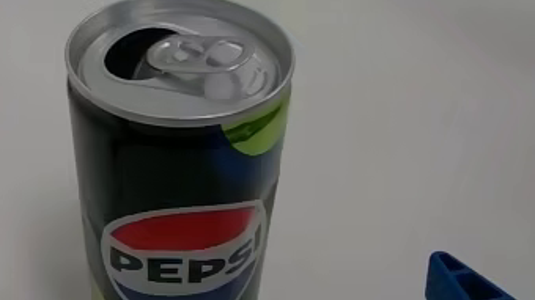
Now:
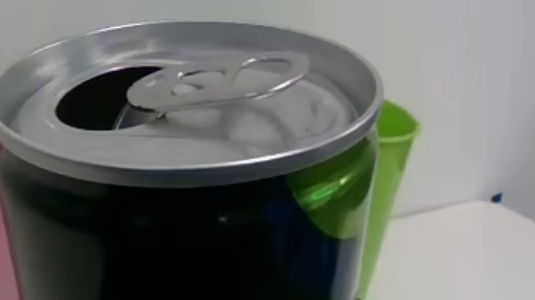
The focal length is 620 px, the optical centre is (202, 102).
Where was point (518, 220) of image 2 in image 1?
out of view
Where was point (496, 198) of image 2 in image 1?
out of view
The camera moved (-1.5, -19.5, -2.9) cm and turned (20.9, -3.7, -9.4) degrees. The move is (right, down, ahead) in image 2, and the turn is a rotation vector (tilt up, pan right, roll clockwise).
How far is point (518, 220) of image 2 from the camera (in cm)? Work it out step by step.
In image 1: out of view, so can't triangulate
Depth: about 90.8 cm
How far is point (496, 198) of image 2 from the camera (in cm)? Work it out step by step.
In image 1: out of view, so can't triangulate
Depth: about 96.3 cm
